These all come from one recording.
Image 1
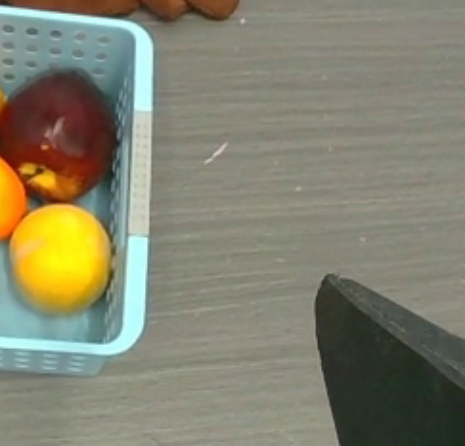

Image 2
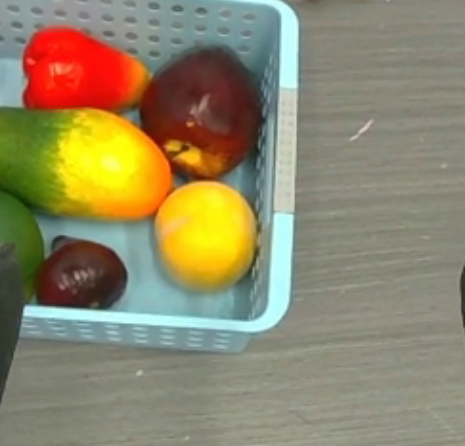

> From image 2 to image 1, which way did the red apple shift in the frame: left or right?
left
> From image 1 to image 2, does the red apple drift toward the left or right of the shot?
right
